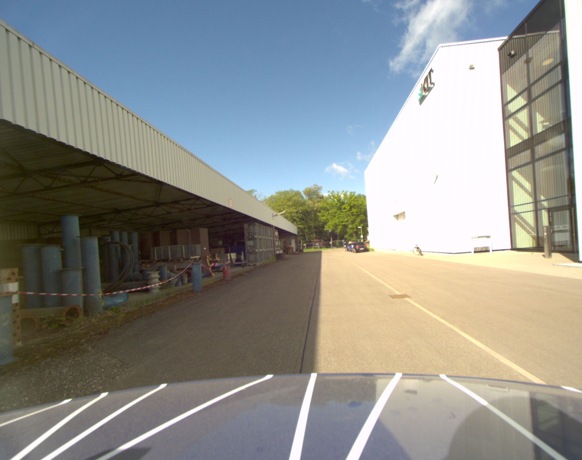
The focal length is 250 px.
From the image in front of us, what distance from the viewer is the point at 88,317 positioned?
6316 millimetres

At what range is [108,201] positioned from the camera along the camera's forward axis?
16086mm

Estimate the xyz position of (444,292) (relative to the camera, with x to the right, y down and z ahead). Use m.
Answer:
(4.70, 1.90, 7.08)

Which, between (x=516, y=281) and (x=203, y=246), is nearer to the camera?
(x=516, y=281)

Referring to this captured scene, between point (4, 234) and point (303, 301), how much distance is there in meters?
20.8

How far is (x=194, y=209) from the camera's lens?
22.1 metres

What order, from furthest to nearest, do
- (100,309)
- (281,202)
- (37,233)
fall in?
(281,202) > (37,233) > (100,309)

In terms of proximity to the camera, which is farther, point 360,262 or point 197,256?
point 360,262

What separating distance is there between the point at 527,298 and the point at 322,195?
225 ft

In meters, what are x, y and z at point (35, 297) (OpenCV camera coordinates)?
(-5.73, 1.55, 6.17)

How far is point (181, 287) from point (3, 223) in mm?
14759

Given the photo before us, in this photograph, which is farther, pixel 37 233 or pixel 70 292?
pixel 37 233

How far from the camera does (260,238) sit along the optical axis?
2175cm

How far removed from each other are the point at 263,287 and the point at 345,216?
5469 centimetres

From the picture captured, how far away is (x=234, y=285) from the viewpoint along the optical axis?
11.4 metres

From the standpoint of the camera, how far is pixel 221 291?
32.5 ft

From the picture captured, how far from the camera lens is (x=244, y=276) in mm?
14430

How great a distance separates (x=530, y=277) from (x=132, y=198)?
771 inches

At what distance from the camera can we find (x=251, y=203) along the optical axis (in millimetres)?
19896

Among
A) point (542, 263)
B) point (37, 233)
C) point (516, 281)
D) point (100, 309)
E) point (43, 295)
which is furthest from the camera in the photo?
point (37, 233)

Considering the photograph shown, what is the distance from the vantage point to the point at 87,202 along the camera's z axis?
51.7 ft

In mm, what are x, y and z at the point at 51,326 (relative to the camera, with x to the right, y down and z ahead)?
(-4774, 1952, 5423)

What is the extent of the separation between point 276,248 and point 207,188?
16500 mm
